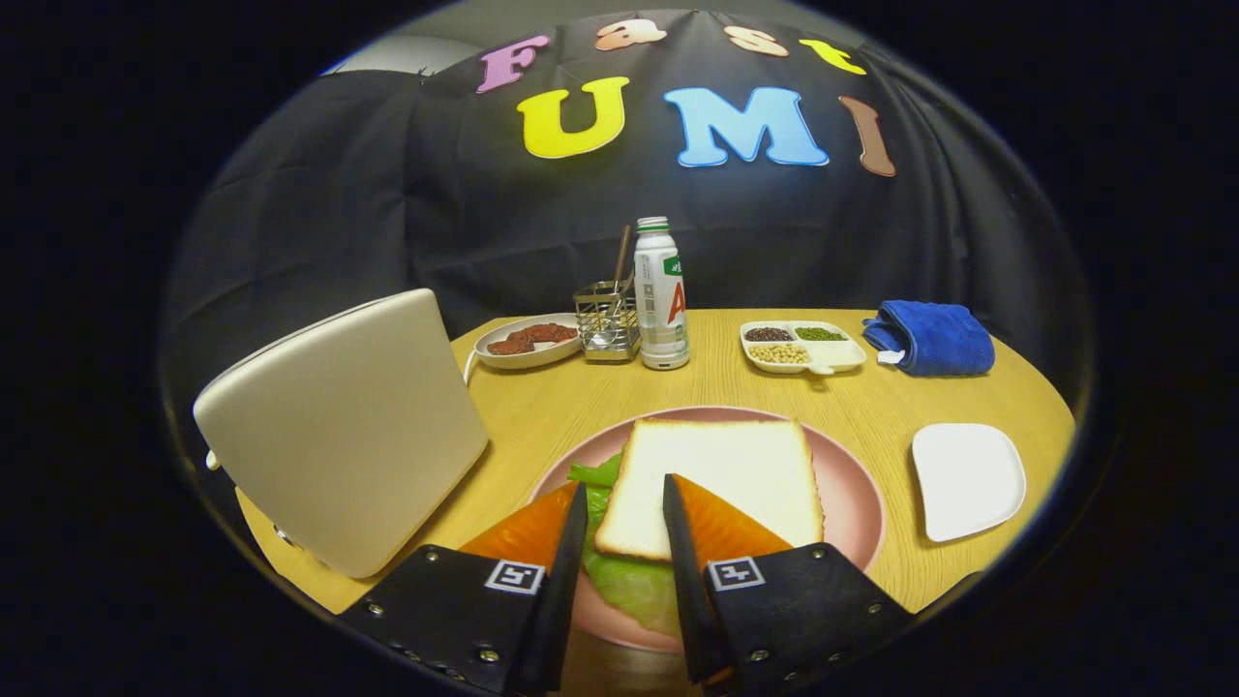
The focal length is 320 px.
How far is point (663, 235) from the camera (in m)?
0.327
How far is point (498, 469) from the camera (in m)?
0.236
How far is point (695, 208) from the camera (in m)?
0.612
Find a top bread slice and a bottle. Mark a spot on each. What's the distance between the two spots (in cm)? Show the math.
Top bread slice: at (721, 479), depth ≈ 15.3 cm
Bottle: at (661, 295), depth ≈ 34.2 cm
Difference in the image plane ≈ 15.6 cm
Depth difference = 34.2 − 15.3 = 18.9 cm
Distance = √(difference in the image plane² + depth difference²) = √(15.6² + 18.9²) = 24.5 cm
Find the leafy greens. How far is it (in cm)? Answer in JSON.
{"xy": [629, 581], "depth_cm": 11.0}
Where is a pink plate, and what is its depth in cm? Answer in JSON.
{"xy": [857, 503], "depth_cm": 13.6}
